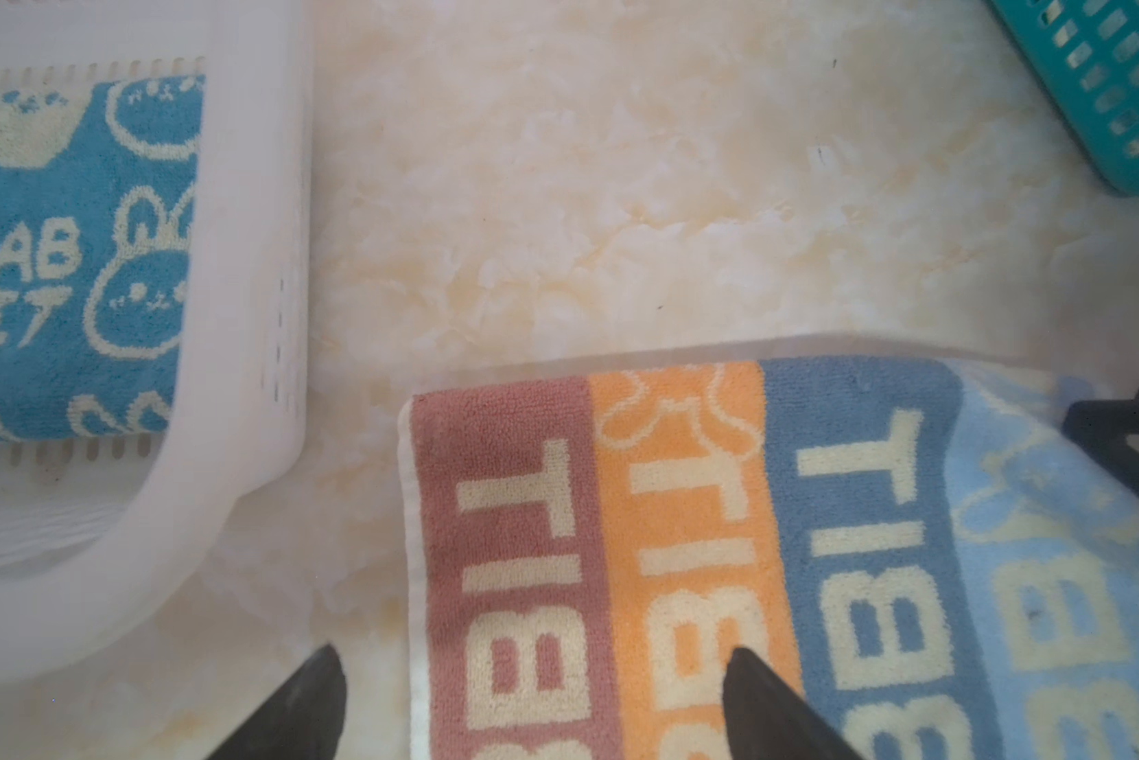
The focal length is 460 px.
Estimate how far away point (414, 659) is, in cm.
16.4
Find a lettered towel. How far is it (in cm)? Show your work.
Location: (40, 187)
Edges: (45, 90), (45, 438)
Size in the image = 438 − 90 = 348 px
True size ≈ 13.1 cm
Depth = focal length × true size / size in the image = 460 × 13.1 / 348 = 17.3 cm
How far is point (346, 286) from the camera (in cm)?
19.2
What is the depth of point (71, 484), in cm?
17.1
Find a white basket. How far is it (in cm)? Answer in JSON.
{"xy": [31, 513], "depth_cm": 17.1}
